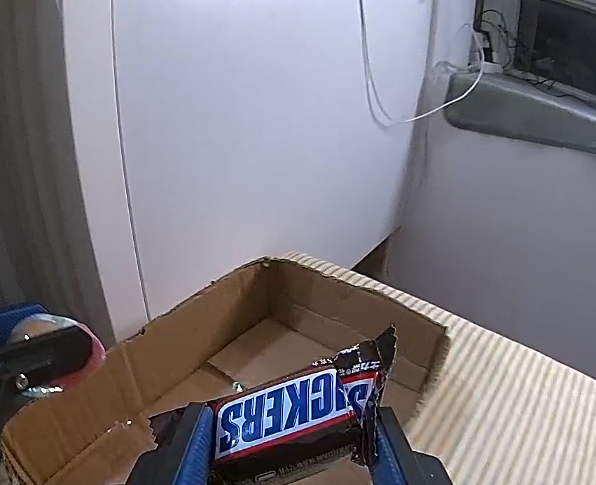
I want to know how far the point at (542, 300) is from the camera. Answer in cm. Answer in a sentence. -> The depth is 72.8 centimeters.
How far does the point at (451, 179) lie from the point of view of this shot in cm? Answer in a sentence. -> I'd say 76.2 centimeters.
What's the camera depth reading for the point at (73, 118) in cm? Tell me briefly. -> 22.6 centimeters, roughly.
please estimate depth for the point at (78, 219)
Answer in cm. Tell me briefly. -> 26.5 centimeters.
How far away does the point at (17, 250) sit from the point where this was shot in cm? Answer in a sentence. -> The point at (17, 250) sits about 34.0 centimeters away.
